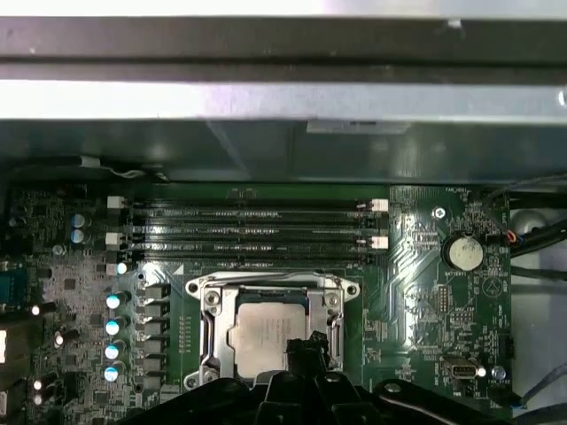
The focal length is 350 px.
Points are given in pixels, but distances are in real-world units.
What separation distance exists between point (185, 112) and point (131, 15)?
0.064 ft

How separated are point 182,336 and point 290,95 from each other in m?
0.184

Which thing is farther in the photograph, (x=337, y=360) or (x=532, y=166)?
(x=337, y=360)

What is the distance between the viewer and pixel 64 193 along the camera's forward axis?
214 mm

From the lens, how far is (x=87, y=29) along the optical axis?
0.203 feet

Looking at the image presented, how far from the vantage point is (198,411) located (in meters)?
0.094

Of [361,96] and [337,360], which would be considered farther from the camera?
[337,360]

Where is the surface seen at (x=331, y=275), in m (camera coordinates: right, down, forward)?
(0.029, 0.034, 0.206)

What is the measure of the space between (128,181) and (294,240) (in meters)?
0.106

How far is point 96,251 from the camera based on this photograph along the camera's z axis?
0.212m

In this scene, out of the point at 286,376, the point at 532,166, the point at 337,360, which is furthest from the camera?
the point at 337,360

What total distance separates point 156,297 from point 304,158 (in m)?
0.123

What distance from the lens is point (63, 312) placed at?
0.692 ft

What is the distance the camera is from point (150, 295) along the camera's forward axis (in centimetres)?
20.4

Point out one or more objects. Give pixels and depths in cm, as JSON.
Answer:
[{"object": "metal-framed socket", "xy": [213, 310], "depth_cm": 20.7}, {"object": "coin battery", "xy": [462, 252], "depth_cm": 20.6}, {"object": "cpu", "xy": [267, 336], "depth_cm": 20.2}]

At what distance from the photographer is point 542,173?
0.581ft

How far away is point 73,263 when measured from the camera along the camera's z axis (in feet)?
0.696

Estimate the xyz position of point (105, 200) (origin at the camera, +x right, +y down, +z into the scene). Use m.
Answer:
(-0.108, -0.010, 0.214)
